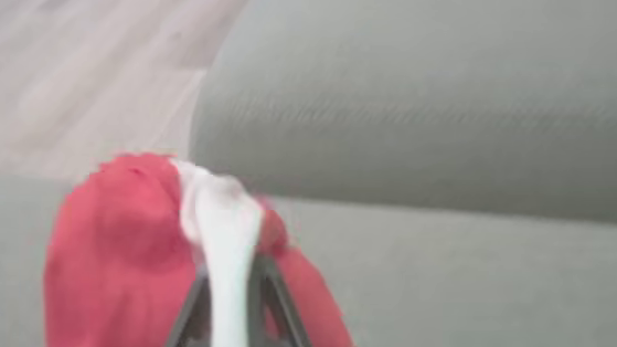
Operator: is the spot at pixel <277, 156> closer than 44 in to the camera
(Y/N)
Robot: Y.
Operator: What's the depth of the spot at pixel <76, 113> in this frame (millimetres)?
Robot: 1123 mm.
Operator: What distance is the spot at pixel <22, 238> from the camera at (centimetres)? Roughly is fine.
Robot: 30 cm.
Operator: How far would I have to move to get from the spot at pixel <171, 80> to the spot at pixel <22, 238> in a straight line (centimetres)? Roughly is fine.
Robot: 92 cm.
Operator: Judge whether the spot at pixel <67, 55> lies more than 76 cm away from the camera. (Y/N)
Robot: Y.
